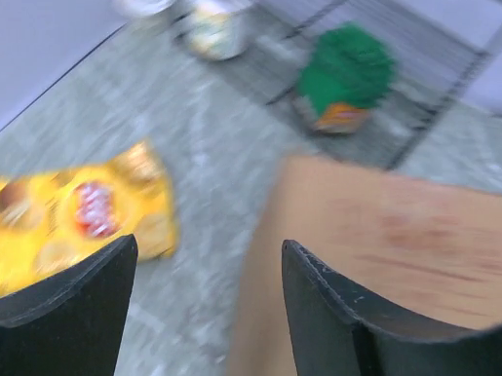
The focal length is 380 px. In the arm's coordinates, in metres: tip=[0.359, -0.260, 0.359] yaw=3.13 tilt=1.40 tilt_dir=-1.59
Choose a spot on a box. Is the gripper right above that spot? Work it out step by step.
Box: pixel (445, 251)
Going straight down, the gripper lands at: (203, 361)
Error right in the picture ≈ 0.150 m
Error up in the picture ≈ 0.035 m
Picture right, in the arm's axes = (cos(yaw), sin(yaw)) = (cos(3.13), sin(3.13)) = (-1.000, 0.012)
Picture up, in the arm's axes = (-sin(yaw), cos(yaw)) = (-0.012, -1.000)
Move = error right · picture right + error up · picture up = 0.150 · (-1.000, 0.012) + 0.035 · (-0.012, -1.000) = (-0.150, -0.033) m
Target = tip + move = (0.359, -0.260) + (-0.150, -0.033) = (0.209, -0.293) m
Distance to move = √((-0.150)² + (-0.033)²) = 0.154 m
Lined up (within 0.02 m)? 0.154 ≥ 0.02, so no
